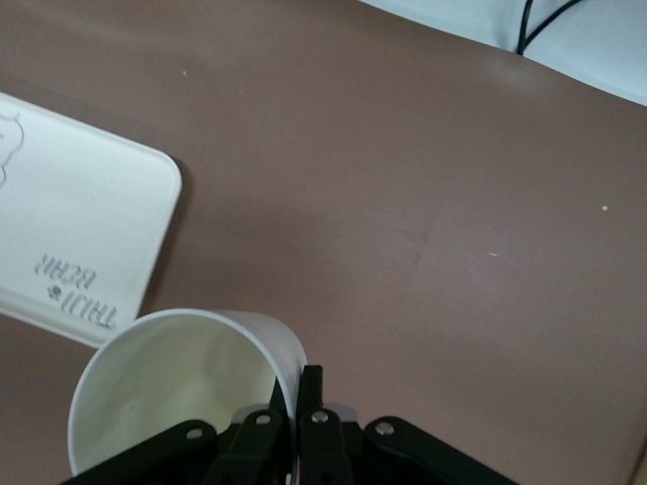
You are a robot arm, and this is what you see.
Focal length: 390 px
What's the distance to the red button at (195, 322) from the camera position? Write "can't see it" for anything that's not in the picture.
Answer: can't see it
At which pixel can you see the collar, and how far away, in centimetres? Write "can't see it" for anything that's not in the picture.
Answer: can't see it
In this picture, how far from the camera is the spot at pixel (442, 36)?
Answer: 41.0 centimeters
